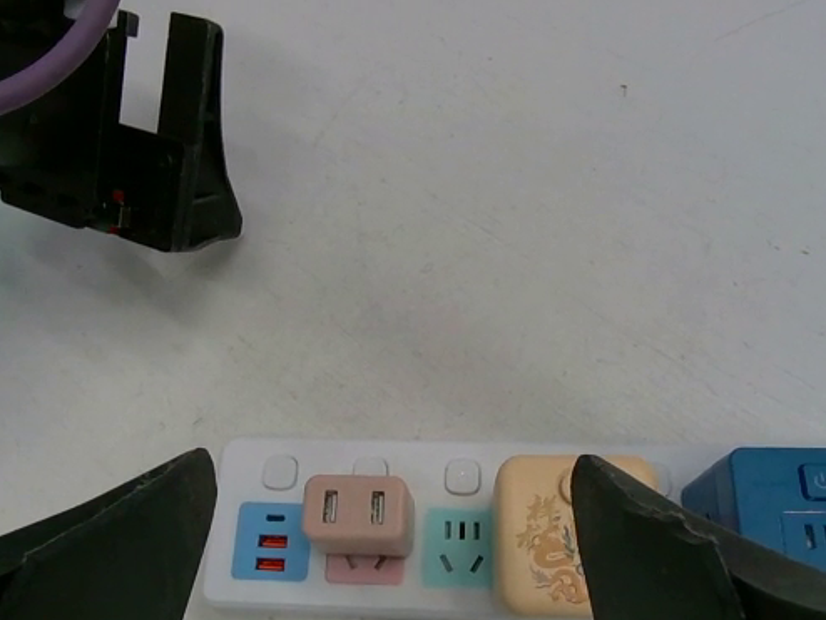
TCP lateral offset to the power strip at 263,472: Left 6.6 cm.
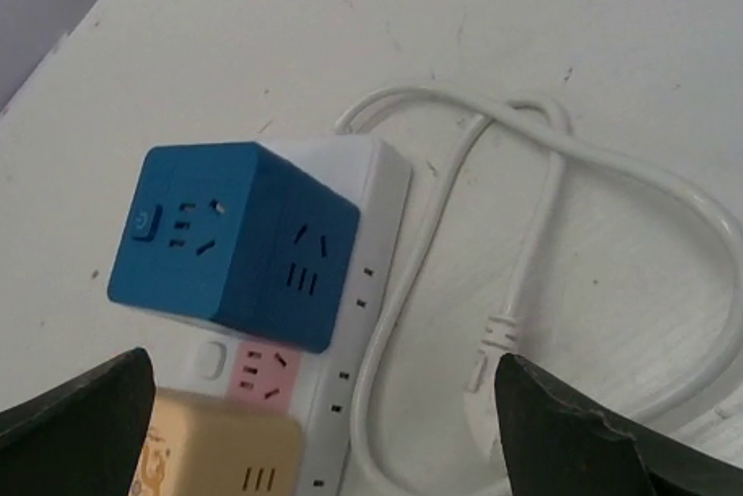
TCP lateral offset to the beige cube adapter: Left 3.6 cm.
